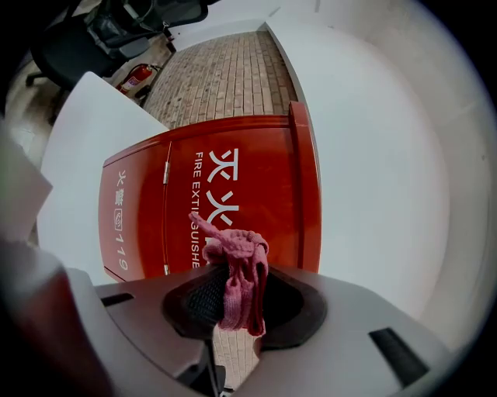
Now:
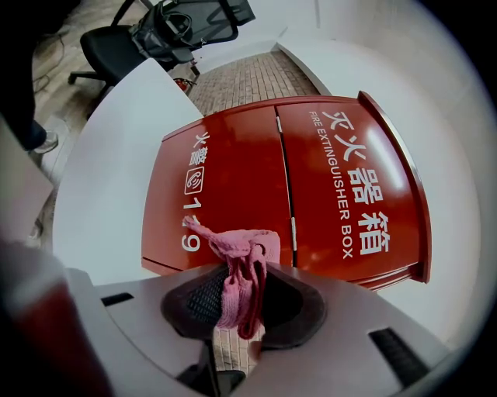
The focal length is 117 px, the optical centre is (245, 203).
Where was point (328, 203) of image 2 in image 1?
[186, 262]
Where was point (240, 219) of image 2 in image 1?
[141, 257]
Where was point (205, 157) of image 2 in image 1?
[122, 200]
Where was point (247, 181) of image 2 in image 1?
[142, 230]
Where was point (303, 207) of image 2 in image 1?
[171, 260]
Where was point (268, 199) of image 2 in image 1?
[153, 248]
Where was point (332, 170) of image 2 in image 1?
[193, 234]
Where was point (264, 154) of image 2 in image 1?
[151, 208]
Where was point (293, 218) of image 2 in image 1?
[165, 265]
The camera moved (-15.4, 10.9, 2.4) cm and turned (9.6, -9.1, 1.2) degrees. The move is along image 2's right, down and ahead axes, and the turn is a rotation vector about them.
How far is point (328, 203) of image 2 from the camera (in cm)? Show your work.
Match in image 1: (186, 262)
Lens distortion: too large to triangulate
Depth ≈ 11.8 cm
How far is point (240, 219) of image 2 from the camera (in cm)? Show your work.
Match in image 1: (141, 257)
Lens distortion: too large to triangulate
Depth ≈ 14.5 cm
